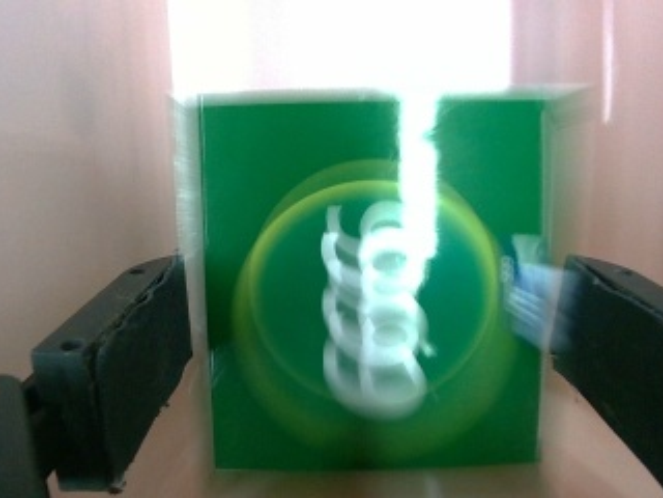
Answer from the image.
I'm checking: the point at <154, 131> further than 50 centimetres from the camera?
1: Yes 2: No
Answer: 2
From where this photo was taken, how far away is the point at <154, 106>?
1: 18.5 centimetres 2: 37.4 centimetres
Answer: 1
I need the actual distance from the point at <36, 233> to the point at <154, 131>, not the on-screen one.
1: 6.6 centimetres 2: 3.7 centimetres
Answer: 1
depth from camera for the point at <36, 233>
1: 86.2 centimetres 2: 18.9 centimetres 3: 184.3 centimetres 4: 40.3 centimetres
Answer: 2
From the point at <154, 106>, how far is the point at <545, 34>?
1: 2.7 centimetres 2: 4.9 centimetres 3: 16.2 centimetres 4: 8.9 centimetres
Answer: 3
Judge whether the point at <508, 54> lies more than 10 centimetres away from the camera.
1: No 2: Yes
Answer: 2
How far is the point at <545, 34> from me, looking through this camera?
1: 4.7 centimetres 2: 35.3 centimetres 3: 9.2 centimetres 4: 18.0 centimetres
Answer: 4
